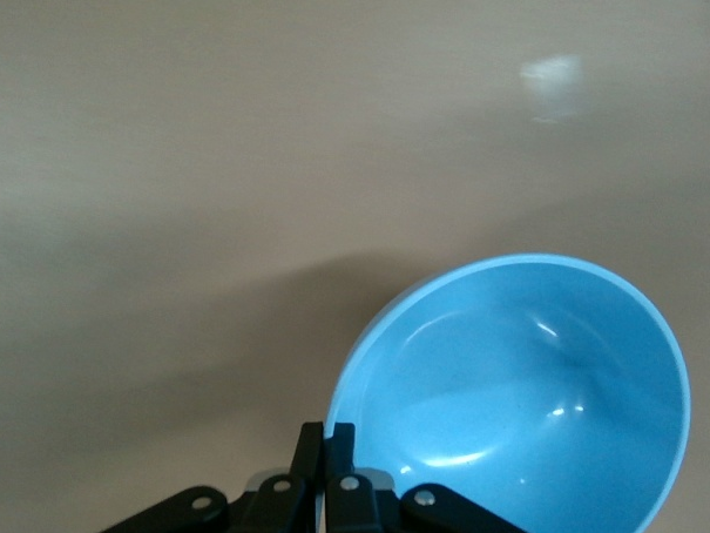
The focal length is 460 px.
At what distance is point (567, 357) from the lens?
0.186 m

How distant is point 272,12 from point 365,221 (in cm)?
10.8

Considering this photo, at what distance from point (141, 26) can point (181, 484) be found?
0.243 m

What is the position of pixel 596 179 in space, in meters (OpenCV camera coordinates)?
(0.136, -0.049, 0.255)

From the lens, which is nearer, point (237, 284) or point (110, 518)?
point (237, 284)

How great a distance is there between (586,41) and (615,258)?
0.400ft

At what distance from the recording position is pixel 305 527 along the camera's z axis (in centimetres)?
12.0

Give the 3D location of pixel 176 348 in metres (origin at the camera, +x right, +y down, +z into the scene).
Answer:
(-0.096, 0.044, 0.243)

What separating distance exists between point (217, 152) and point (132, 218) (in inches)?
2.14

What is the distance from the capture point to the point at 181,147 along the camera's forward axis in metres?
0.222

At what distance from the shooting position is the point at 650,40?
24.1 cm

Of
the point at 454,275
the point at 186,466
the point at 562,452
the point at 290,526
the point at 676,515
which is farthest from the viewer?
the point at 676,515

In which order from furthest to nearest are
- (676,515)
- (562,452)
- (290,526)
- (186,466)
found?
(676,515), (186,466), (562,452), (290,526)

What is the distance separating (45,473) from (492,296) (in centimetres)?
26.1

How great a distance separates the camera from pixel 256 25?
0.705 ft

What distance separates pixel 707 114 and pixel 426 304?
8.27 inches

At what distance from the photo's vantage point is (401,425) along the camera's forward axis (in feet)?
0.632

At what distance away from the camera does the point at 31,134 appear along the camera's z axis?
0.212m

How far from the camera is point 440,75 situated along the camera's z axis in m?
0.231

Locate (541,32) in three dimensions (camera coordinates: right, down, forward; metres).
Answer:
(0.095, -0.120, 0.233)

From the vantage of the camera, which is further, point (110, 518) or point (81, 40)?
point (110, 518)

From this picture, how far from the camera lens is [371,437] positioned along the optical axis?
188 mm

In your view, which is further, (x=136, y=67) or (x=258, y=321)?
(x=258, y=321)
